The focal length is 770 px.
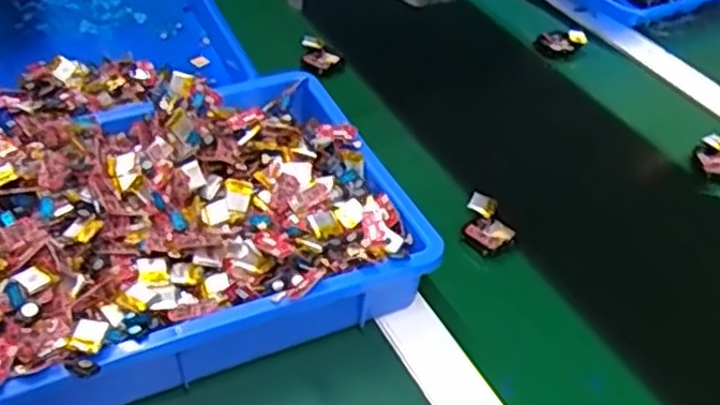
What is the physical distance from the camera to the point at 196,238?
1.623 feet

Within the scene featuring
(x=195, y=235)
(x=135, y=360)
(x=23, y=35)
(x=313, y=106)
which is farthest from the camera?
(x=23, y=35)

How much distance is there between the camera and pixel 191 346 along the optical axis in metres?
0.452

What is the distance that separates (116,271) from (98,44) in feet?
1.273

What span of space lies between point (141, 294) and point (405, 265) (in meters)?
0.165

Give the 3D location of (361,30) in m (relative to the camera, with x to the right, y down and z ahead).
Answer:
(0.003, -0.310, 1.377)

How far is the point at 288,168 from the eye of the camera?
55.2cm

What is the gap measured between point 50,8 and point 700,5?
72.6 centimetres

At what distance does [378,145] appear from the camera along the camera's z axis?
0.716 metres

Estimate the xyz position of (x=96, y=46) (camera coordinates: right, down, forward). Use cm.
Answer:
(-26.9, -15.9, 77.6)

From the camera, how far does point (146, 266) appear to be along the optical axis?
1.571 feet

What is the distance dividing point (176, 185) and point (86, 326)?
0.433ft

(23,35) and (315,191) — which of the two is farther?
(23,35)

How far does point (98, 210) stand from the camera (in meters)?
0.482

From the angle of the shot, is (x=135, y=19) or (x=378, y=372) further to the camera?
(x=135, y=19)

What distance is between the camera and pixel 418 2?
4.019 feet

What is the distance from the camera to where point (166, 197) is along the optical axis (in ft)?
1.738

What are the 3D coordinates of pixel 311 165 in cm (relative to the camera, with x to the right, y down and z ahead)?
(-3.6, -2.7, 56.1)

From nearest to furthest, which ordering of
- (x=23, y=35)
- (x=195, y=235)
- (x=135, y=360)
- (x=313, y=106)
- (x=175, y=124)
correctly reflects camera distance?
(x=135, y=360), (x=195, y=235), (x=175, y=124), (x=313, y=106), (x=23, y=35)

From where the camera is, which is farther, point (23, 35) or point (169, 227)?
point (23, 35)

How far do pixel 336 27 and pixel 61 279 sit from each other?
3.279 ft

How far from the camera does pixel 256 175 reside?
55.0 centimetres

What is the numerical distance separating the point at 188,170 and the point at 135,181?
40 millimetres
